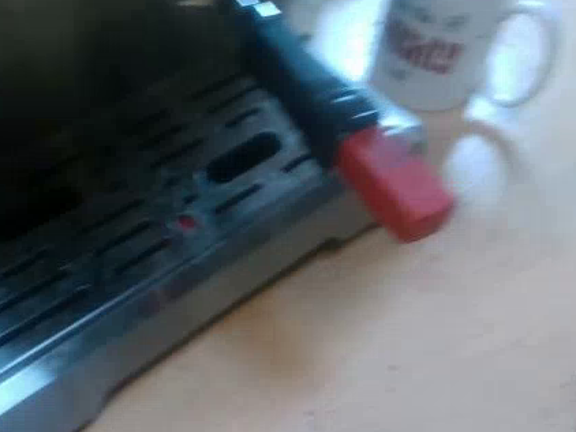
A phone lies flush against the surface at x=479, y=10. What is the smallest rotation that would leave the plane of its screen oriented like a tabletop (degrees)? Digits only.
89

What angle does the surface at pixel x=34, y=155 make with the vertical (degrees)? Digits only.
86

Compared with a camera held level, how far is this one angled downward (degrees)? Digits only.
46

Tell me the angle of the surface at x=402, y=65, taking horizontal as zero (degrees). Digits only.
88

